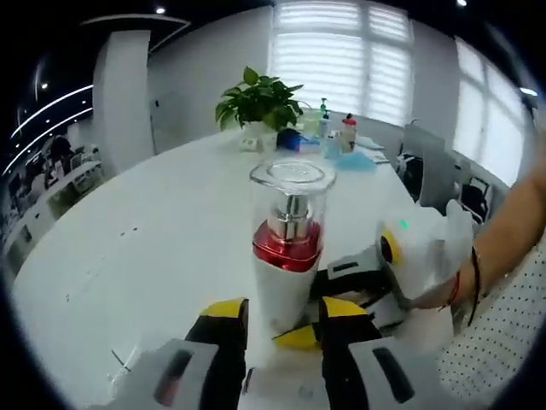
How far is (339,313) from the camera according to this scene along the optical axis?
0.280 ft

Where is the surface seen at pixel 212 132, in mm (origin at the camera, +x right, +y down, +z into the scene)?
(-971, -1201, 2262)

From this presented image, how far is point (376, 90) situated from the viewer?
1.430 metres

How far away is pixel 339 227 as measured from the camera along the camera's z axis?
1.045ft

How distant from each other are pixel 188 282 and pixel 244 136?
2.181 feet

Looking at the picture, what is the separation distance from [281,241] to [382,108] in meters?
2.184

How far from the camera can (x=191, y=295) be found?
0.195 metres

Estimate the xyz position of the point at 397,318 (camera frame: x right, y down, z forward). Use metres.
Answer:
(0.098, 0.085, 0.111)

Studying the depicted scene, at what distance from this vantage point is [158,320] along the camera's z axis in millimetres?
156

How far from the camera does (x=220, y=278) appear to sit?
0.730 feet

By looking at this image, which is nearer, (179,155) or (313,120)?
(179,155)

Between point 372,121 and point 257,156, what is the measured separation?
1695 mm

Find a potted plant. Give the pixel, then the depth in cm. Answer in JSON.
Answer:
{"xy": [258, 101], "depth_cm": 60.1}

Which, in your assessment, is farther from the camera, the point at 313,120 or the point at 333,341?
the point at 313,120

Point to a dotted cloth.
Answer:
[503, 342]

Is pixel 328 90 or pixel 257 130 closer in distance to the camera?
pixel 257 130

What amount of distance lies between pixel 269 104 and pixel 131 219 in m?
0.612

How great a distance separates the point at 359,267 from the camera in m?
0.168

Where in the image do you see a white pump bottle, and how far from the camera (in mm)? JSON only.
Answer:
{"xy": [286, 256], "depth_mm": 101}

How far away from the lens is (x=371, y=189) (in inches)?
18.18
